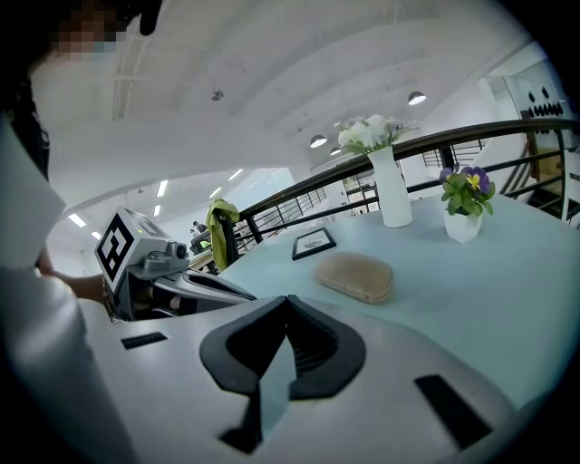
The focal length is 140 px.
Q1. Is the case near (354, 275) further away from the camera than the surface at (173, 175)?
A1. nope

Q2. checking depth order, the surface at (246, 237) or the surface at (372, 314) nearer the camera? Answer in a sentence.
A2. The surface at (372, 314) is closer.

Q3. How far back from the surface at (385, 234) is the surface at (265, 113) along the optical axis? Answer in a sentence.
A3. It's 251.6 cm farther away.

Q4. Is the surface at (271, 286) farther from the camera than the surface at (248, 285)?
A4. nope

Q5. Please compute the straight-line distance between the surface at (265, 113) and the case near (354, 275). Tell me briefly.
A5. Approximately 413.3 cm.

Q6. how far away is the surface at (271, 286) from the surface at (248, 285)
Tell me briefly.
A6. Looks like 10.1 cm.

Q7. How far would I have to move to get from the surface at (173, 175) to the surface at (246, 237) in a straight line? Tell me briefly.
A7. Around 211.6 cm.

